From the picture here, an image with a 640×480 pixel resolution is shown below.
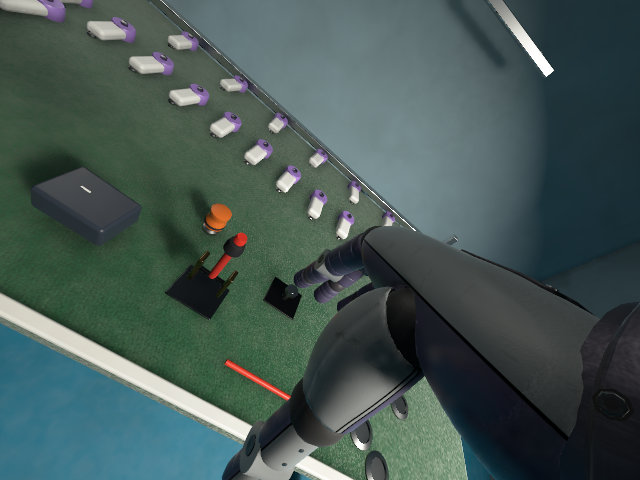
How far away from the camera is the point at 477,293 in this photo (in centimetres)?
6.2

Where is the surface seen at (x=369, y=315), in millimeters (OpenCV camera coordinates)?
(15, 24, 80)

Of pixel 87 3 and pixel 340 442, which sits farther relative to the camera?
pixel 87 3

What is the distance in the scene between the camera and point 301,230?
95.4cm

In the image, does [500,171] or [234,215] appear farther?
[500,171]

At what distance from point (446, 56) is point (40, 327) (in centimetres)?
233.5

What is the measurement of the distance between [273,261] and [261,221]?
0.151 metres

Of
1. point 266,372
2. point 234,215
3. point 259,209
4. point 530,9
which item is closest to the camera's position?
point 266,372

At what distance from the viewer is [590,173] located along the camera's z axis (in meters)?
1.971

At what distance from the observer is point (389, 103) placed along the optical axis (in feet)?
6.558

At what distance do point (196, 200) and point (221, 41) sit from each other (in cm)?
196.5

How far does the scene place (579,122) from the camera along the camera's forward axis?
1.807 meters

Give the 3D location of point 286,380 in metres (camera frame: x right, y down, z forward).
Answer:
(-0.078, 0.329, 0.603)

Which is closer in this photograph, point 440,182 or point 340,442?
point 340,442

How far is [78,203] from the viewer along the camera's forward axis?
46.1 cm

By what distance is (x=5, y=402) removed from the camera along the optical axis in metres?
0.816

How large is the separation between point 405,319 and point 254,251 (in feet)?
2.356

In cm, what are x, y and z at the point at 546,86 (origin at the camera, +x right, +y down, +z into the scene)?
(152.3, -103.2, 173.5)

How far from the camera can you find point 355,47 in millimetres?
1843

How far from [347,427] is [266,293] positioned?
634mm

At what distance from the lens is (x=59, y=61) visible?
706 mm

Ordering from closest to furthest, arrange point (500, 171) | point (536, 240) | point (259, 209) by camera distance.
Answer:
point (259, 209), point (500, 171), point (536, 240)

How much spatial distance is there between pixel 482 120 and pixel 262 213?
1935 mm
